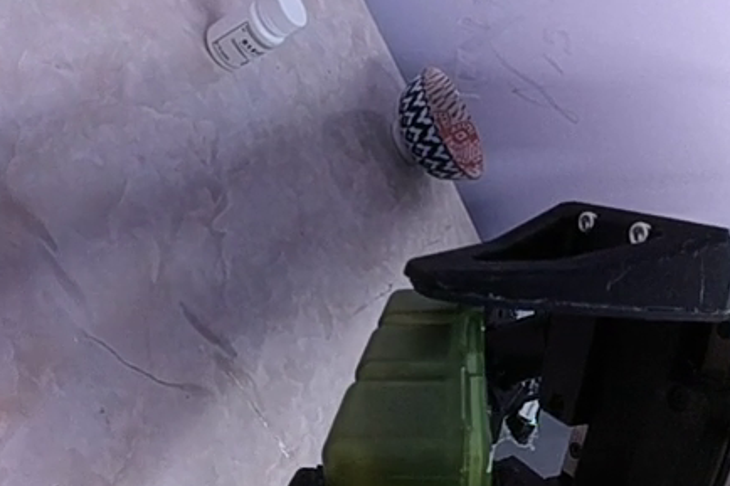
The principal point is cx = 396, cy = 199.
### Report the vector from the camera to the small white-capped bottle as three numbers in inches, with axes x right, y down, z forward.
(-3.5, -3.9, 13.4)

